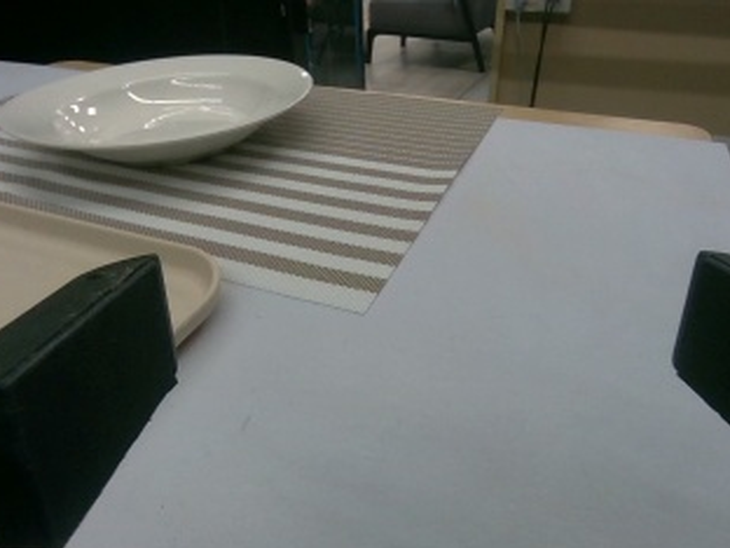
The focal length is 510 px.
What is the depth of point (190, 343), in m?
0.206
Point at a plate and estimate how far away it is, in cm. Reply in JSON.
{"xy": [162, 111], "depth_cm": 41.8}
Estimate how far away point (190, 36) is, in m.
1.260
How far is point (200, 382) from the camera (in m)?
0.189
